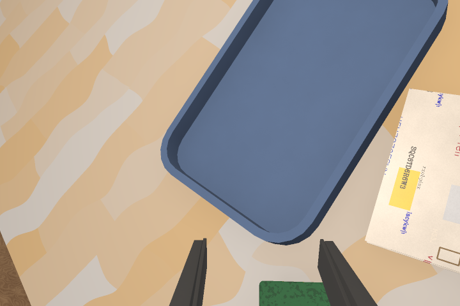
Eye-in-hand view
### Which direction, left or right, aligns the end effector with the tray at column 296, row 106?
right

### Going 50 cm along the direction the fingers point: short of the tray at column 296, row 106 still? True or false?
false

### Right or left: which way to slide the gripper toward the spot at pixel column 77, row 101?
left

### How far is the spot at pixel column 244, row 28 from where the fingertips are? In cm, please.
around 30.2 cm

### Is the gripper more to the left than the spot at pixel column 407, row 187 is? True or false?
true

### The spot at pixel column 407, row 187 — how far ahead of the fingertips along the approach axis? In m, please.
around 0.141 m

